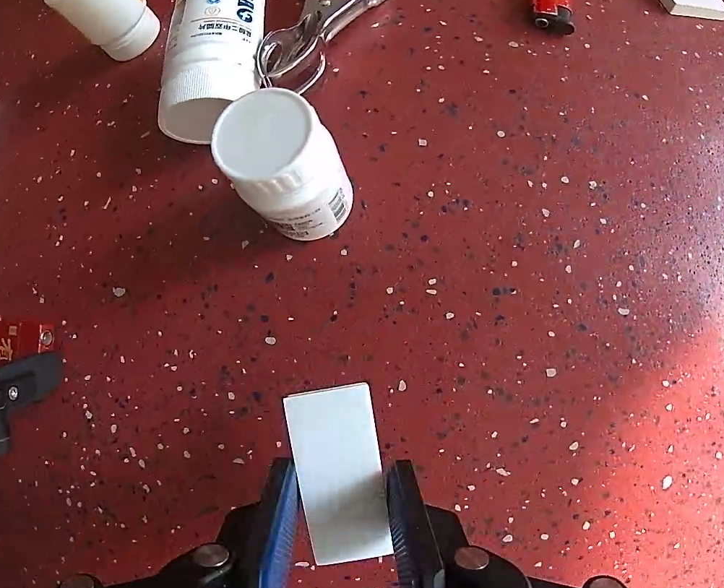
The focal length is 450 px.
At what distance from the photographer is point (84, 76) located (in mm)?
184

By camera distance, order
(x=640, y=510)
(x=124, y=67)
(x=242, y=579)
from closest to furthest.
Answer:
(x=242, y=579), (x=640, y=510), (x=124, y=67)

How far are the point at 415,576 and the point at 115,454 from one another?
143mm

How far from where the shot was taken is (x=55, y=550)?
0.500 feet

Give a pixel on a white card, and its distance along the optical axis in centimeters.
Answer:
(339, 464), 11.0 centimeters

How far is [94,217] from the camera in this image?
0.170 metres

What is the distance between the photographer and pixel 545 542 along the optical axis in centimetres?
13.4

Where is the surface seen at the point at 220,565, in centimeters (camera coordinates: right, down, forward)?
(-2.6, 4.8, 6.6)

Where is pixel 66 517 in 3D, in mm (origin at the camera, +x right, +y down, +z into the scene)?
(-138, 99, 154)

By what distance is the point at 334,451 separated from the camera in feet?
0.363

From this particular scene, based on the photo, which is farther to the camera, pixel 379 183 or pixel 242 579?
pixel 379 183

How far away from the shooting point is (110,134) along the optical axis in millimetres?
175

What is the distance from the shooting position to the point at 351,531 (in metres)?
0.109

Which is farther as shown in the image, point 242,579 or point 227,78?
point 227,78

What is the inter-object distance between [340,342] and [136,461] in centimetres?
9.7

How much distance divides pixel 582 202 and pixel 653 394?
0.247 ft

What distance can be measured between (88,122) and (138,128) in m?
0.036

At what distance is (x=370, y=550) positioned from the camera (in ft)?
0.360
